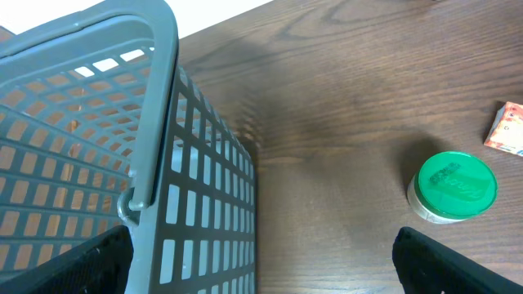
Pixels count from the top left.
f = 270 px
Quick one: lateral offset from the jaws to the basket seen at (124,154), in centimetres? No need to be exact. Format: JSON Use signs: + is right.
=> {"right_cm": -23}
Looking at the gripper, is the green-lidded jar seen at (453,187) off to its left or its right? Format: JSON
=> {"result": "right"}
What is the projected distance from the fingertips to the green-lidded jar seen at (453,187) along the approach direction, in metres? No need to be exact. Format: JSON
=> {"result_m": 0.14}
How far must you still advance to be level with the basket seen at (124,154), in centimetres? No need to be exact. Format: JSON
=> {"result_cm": 32}
